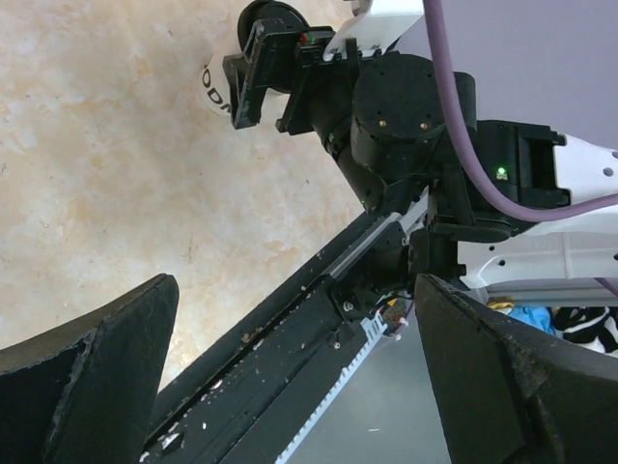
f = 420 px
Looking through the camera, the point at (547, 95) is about 658 mm away.
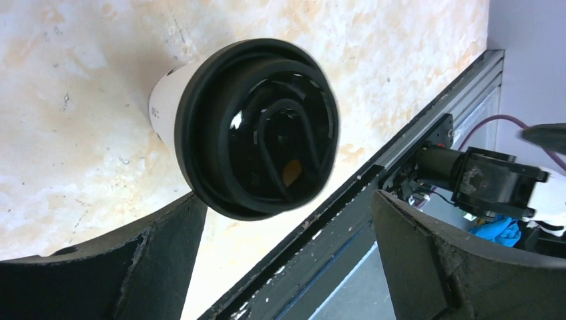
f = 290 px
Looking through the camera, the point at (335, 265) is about 409 mm away.
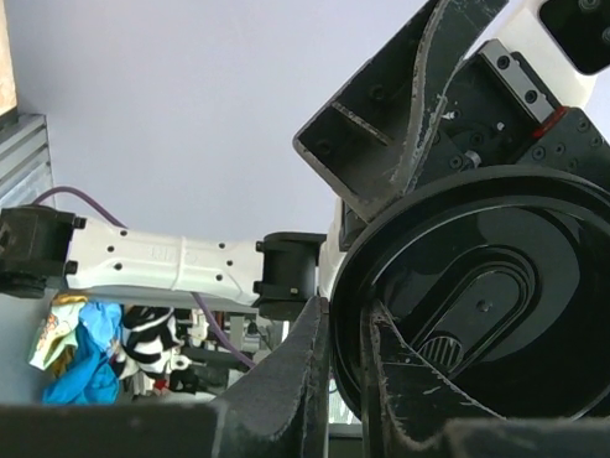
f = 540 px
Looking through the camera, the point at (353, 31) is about 766 mm away.
